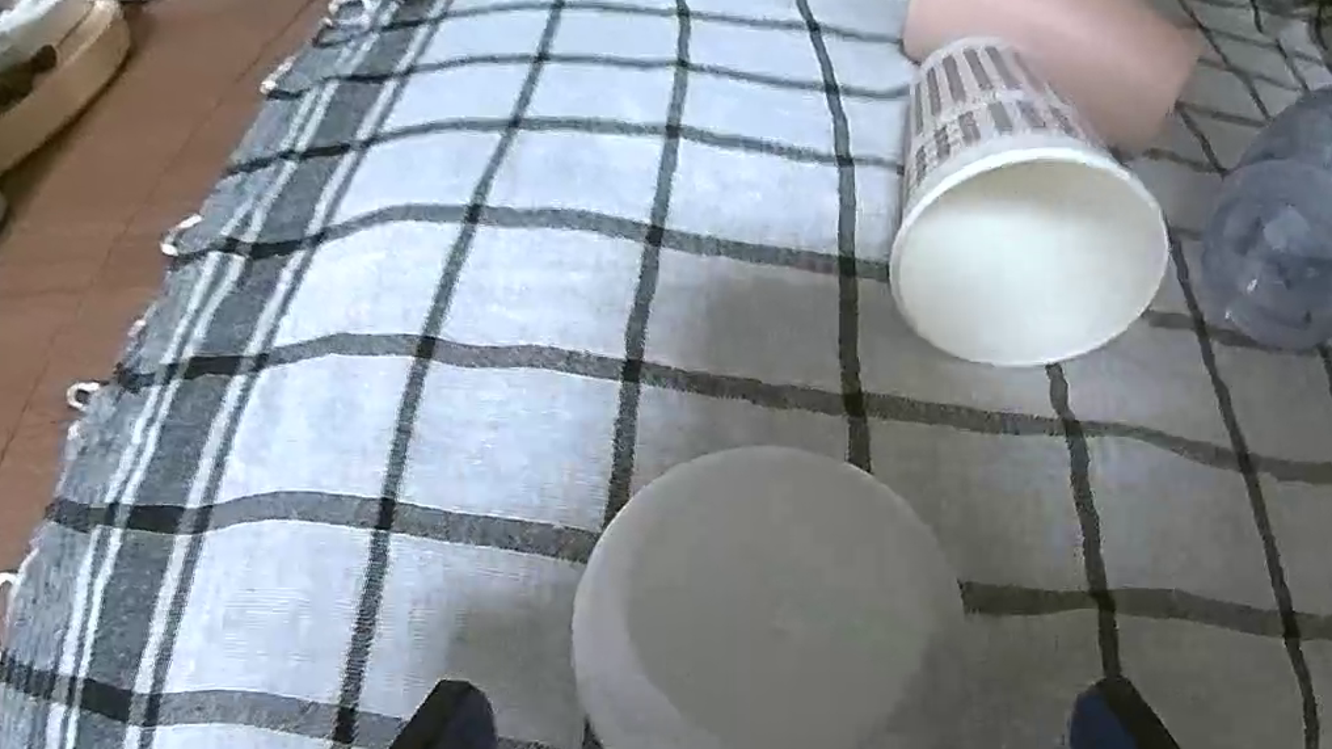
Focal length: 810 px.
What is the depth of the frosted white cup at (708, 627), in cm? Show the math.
Physical size ≈ 5.4 cm
Endpoints: (584, 571), (925, 725)
Size in pixels = √((925 - 584)² + (725 - 571)²) = 374 px
Distance from the camera = focal length × physical size / size in pixels = 810 × 5.4 / 374 = 11.7 cm
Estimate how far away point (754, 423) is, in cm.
20.4
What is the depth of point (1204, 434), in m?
0.213
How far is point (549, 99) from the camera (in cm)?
27.2
